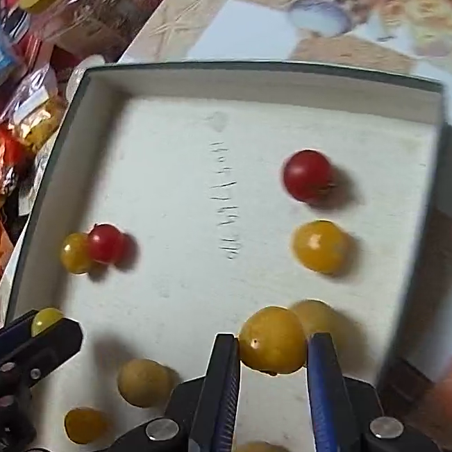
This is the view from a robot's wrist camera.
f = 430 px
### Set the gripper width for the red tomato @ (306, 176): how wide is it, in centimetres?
2.1 centimeters

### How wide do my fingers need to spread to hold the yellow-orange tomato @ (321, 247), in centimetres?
2.4 centimeters

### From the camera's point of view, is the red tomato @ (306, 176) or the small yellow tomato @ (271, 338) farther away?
the red tomato

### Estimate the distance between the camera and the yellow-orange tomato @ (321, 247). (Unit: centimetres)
17.2 centimeters

